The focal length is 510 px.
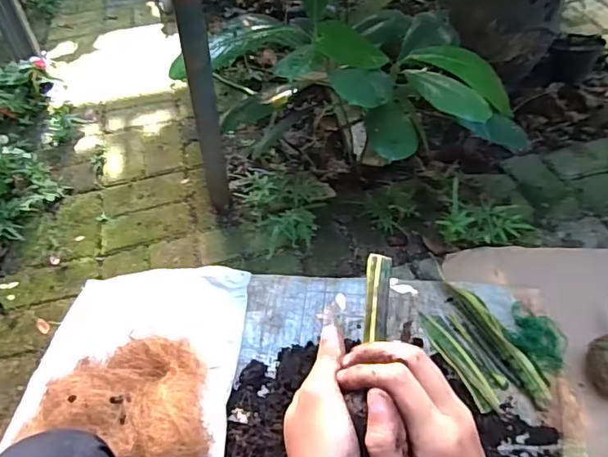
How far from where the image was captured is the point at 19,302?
1.01m

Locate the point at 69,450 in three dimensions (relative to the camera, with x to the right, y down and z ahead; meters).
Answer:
(-0.160, 0.148, 0.360)

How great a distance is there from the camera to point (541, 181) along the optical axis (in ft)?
3.85

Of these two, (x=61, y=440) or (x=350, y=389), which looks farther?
(x=61, y=440)

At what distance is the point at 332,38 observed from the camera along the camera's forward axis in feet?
3.09

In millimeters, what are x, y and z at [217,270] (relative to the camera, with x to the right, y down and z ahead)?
(-165, 76, 980)

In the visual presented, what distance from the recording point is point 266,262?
107.3 centimetres

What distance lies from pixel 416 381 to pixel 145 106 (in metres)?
1.33

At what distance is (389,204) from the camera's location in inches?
44.06

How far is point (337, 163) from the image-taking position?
1.28 meters

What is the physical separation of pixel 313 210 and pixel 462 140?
17.49 inches

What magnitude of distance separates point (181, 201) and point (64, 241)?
272mm

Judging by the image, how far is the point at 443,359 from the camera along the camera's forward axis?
887 mm

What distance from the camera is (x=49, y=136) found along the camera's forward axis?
4.440ft

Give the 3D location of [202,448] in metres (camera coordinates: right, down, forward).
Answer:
(-0.148, 0.312, 0.772)

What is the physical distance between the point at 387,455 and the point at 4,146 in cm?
114.1

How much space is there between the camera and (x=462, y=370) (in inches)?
34.20

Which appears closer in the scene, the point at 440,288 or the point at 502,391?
the point at 502,391

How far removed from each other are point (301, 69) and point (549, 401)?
664 millimetres

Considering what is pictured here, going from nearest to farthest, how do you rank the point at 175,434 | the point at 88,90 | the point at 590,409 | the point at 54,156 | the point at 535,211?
the point at 175,434
the point at 590,409
the point at 535,211
the point at 54,156
the point at 88,90

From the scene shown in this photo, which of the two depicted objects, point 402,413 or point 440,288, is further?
point 440,288

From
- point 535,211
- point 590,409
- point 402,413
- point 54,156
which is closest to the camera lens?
point 402,413

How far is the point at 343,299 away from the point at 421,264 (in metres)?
0.17
